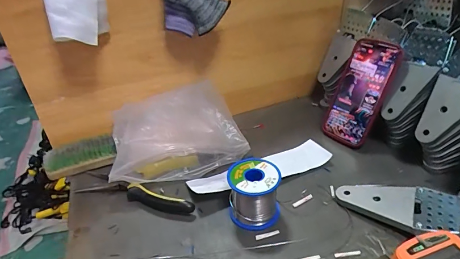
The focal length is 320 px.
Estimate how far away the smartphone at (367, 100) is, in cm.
52.5
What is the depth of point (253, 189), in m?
0.378
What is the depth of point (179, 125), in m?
0.468
